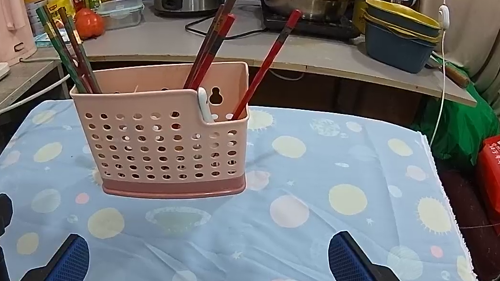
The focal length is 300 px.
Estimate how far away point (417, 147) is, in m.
0.427
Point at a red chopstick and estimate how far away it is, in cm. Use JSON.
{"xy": [229, 20], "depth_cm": 22.6}
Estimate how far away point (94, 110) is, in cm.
29.0
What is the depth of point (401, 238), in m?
0.292
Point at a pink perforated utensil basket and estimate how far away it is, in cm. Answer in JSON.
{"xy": [152, 143], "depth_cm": 31.2}
